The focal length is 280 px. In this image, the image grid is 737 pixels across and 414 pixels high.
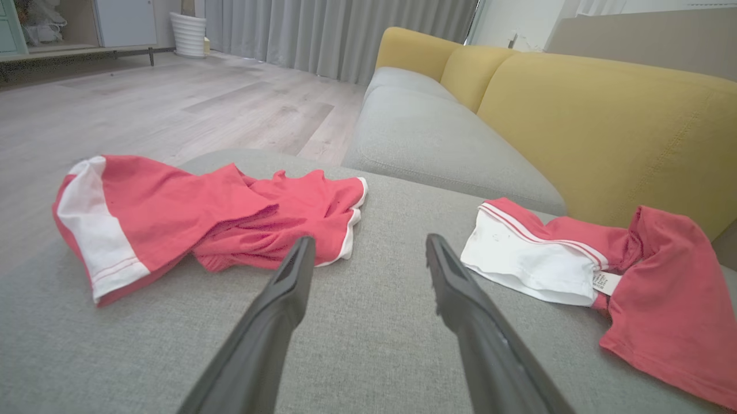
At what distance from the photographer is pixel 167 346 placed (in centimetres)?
18.0

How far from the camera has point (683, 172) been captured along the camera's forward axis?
0.536 metres

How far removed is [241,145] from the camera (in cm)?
131.7

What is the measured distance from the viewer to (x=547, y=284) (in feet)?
0.931

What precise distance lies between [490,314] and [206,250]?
214mm

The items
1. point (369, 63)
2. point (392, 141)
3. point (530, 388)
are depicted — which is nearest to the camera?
point (530, 388)

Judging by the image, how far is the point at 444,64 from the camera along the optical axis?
99.16 inches

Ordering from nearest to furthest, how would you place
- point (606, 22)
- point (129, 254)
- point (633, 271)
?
point (129, 254) → point (633, 271) → point (606, 22)

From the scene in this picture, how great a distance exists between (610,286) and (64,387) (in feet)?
1.427

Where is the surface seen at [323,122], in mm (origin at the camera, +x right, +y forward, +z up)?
(-306, 1895, 654)

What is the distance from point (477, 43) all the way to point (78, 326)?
341.5cm

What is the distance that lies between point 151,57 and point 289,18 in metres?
1.663

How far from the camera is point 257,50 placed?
11.034 feet

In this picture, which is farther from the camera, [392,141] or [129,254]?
[392,141]

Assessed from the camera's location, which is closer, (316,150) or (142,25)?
(316,150)

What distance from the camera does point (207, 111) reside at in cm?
158.6

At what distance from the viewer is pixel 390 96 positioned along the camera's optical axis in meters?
1.179

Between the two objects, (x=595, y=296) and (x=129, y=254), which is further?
(x=595, y=296)

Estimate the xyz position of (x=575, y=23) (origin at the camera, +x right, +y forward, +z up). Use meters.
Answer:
(1.042, 1.356, 0.992)

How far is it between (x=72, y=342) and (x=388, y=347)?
0.211 metres

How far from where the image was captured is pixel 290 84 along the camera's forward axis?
264.2 centimetres

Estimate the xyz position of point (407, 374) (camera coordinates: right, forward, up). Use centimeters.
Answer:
(2.7, 19.6, -10.9)

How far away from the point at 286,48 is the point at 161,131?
2.664 metres
